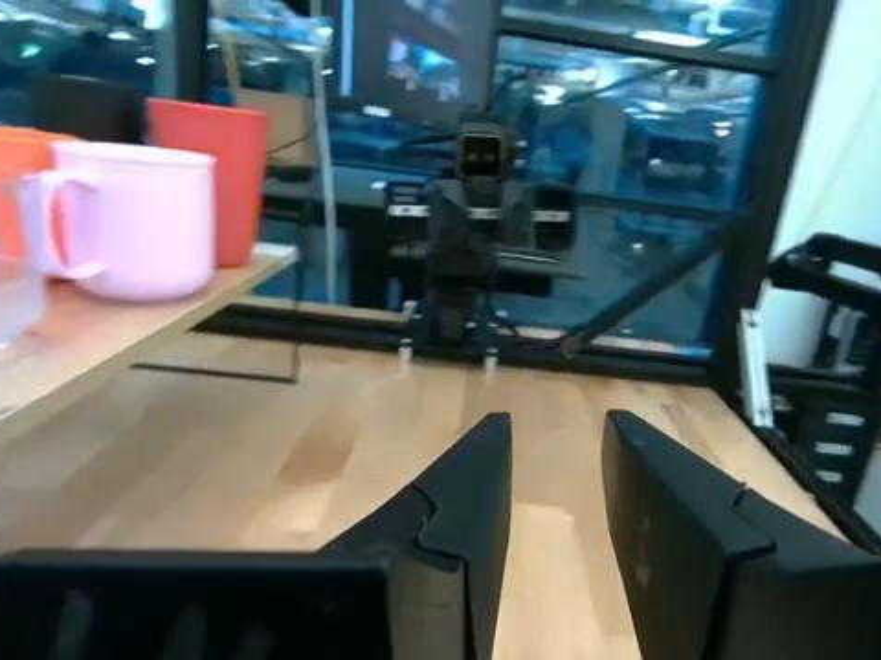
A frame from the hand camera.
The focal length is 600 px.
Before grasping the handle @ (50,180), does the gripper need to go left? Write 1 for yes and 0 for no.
1

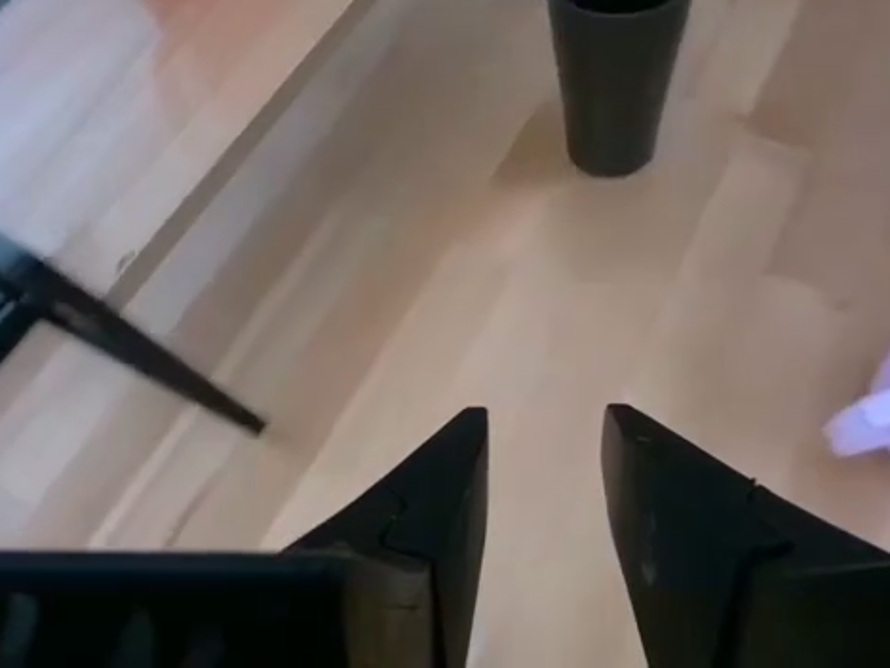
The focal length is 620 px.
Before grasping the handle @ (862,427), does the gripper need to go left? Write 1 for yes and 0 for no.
0

